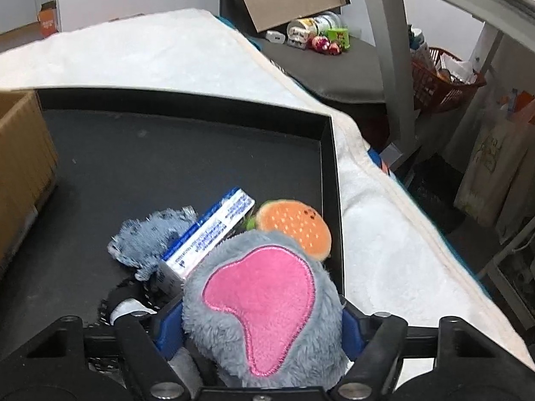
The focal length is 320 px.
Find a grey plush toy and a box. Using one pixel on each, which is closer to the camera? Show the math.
Grey plush toy: pixel (261, 305), depth ≈ 10.6 cm
Box: pixel (6, 150), depth ≈ 16.7 cm
Depths: 10.6 < 16.7
Closer to the camera: grey plush toy
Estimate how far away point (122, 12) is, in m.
1.231
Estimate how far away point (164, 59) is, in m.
0.456
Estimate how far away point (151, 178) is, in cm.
27.4
